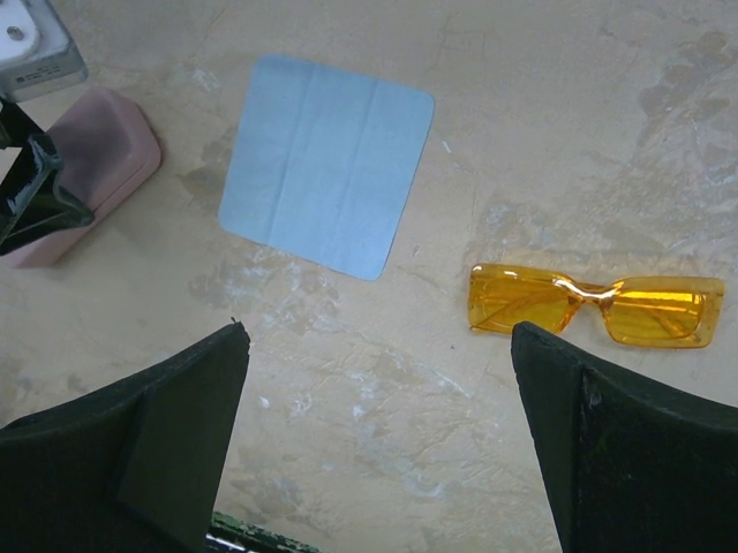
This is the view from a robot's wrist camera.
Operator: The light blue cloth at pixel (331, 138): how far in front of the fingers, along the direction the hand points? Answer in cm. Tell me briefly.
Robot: 20.3 centimeters forward.
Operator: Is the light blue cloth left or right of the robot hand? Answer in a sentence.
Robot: Pretty sure it's left.
